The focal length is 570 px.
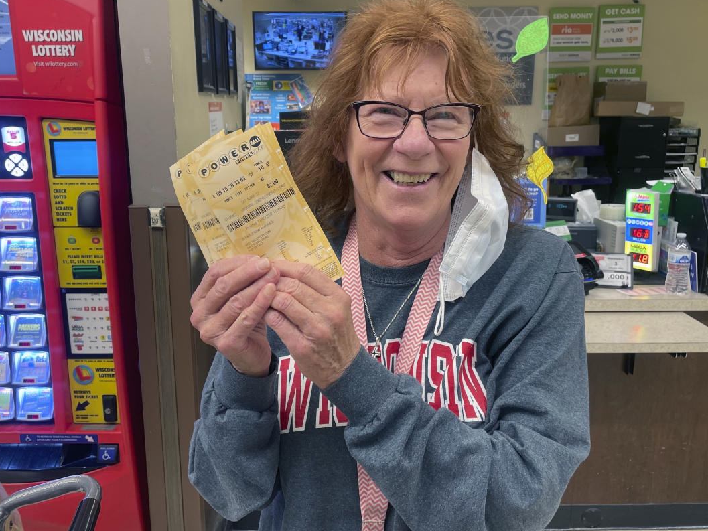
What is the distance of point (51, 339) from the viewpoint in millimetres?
2042

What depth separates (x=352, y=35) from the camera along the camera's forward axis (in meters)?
1.09

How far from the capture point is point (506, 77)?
1.21 metres

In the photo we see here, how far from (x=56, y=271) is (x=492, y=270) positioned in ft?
5.30

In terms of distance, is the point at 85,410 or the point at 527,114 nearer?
the point at 85,410

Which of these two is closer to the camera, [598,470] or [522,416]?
[522,416]

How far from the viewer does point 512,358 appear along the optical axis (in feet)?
3.31

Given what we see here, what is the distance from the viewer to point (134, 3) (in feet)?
6.00

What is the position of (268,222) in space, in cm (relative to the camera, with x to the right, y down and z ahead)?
(-14, -7, 91)

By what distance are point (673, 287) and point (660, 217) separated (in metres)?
0.40

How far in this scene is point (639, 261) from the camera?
2855 millimetres

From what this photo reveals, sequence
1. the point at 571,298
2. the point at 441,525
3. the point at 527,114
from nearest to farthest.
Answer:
1. the point at 441,525
2. the point at 571,298
3. the point at 527,114

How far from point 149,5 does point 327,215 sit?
1.11m

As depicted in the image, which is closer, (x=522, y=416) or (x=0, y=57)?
(x=522, y=416)

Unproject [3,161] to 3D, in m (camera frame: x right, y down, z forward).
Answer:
(-1.22, -0.36, 1.92)

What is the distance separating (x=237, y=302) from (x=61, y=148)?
1425 mm

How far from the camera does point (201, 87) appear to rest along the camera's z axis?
2.17m

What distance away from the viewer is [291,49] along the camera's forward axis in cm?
708

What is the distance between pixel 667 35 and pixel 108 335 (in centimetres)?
814

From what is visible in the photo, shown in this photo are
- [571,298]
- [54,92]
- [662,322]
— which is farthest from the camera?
[662,322]

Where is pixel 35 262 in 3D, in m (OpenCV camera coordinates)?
(-1.14, -0.01, 1.99)

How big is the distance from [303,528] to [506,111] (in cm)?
92

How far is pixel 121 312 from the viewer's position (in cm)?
207
